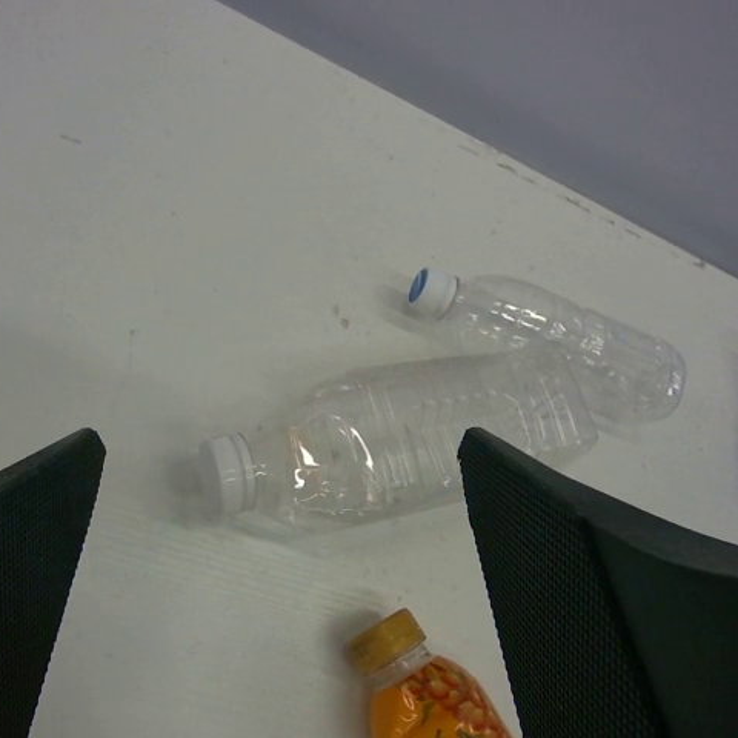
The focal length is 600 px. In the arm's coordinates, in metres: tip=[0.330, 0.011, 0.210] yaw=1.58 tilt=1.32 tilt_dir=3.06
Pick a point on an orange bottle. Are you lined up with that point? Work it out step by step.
Orange bottle: at (425, 698)
Going straight down, the gripper lands at: (157, 578)
Offset right in the picture ≈ 0.127 m
Offset up in the picture ≈ -0.056 m
Picture right, in the arm's axes = (cos(yaw), sin(yaw)) = (cos(1.58), sin(1.58)) = (-0.009, 1.000)
Picture up, in the arm's axes = (-sin(yaw), cos(yaw)) = (-1.000, -0.009)
Move = offset right × picture right + offset up × picture up = 0.127 × (-0.009, 1.000) + (-0.056) × (-1.000, -0.009) = (0.055, 0.128) m
Target = tip + move = (0.330, 0.011) + (0.055, 0.128) = (0.385, 0.139) m
Distance to move = √(0.055² + 0.128²) = 0.139 m
Lined up (within 0.02 m)? 0.139 ≥ 0.02, so no
